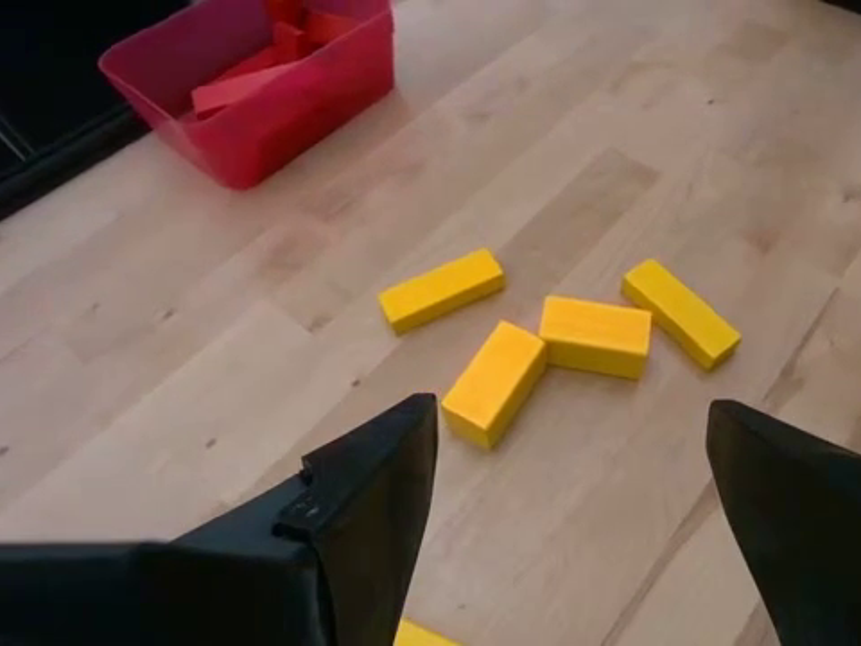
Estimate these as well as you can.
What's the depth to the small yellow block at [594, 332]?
about 31.8 cm

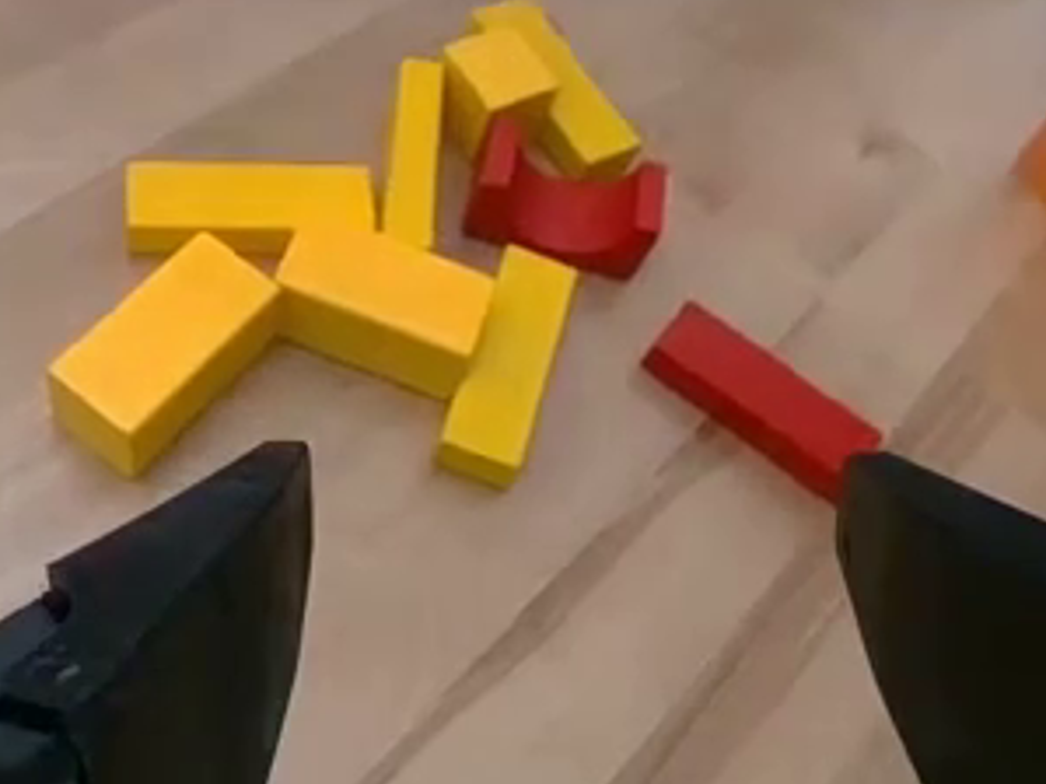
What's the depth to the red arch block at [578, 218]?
about 38.0 cm

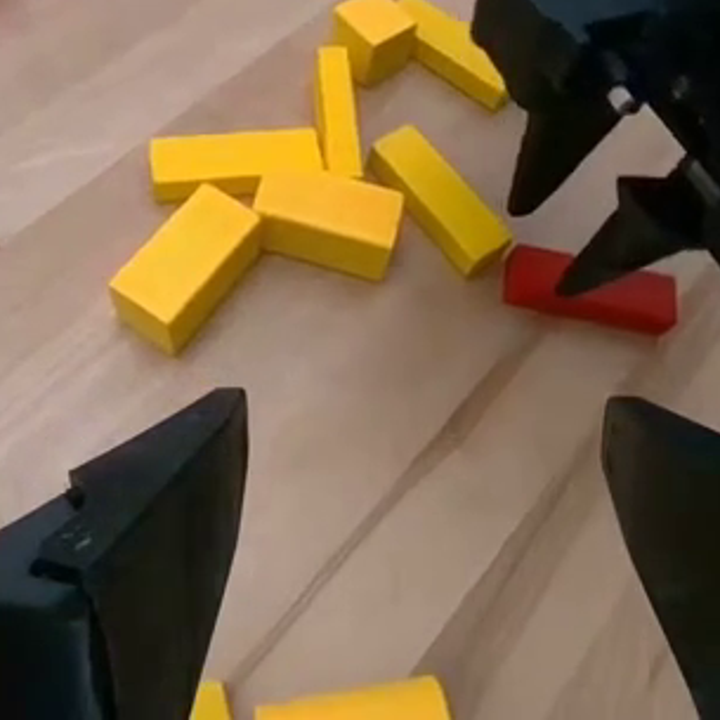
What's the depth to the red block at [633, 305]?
about 33.7 cm

